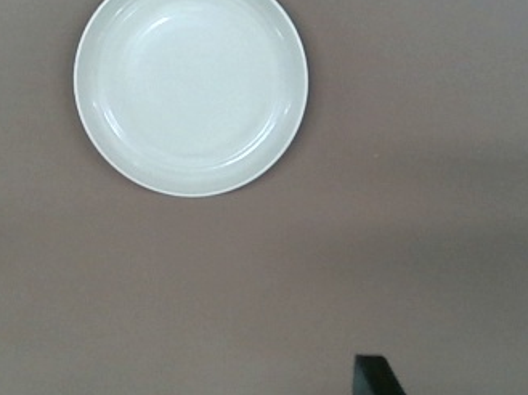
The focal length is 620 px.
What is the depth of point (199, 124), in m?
0.555
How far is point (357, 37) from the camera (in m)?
0.541
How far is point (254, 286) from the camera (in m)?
0.592
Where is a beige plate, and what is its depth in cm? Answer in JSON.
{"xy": [191, 81], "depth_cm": 54.7}
